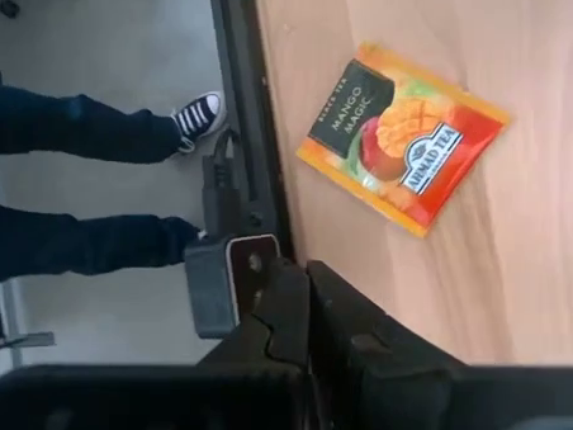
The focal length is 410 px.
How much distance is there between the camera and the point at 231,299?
7.00 inches

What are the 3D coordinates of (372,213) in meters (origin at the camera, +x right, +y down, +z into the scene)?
(0.043, -0.001, 0.209)

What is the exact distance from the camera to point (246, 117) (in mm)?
236

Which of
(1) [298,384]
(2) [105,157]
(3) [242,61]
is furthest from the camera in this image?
(2) [105,157]

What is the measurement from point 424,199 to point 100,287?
1444 mm

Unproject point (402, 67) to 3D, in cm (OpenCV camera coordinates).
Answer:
(5.5, -7.0, 19.7)

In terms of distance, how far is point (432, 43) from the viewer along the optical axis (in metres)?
0.19

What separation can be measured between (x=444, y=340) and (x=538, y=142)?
0.10 metres

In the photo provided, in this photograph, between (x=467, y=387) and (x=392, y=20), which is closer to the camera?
(x=467, y=387)

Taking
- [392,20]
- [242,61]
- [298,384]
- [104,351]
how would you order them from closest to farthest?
[298,384] → [392,20] → [242,61] → [104,351]

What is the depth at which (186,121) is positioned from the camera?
1.19m

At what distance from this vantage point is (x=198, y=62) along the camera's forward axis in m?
1.25

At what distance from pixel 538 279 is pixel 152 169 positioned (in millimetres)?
1261

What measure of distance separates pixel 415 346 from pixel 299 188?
0.17 meters

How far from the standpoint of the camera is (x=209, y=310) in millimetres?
182

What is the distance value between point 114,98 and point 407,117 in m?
1.43

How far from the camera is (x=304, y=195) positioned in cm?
22.4

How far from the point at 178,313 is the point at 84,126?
661mm

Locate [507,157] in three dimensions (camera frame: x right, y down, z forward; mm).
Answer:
(96, -25, 182)

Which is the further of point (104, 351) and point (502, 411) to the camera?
point (104, 351)

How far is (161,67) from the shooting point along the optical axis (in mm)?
1318

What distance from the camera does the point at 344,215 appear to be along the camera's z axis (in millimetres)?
215
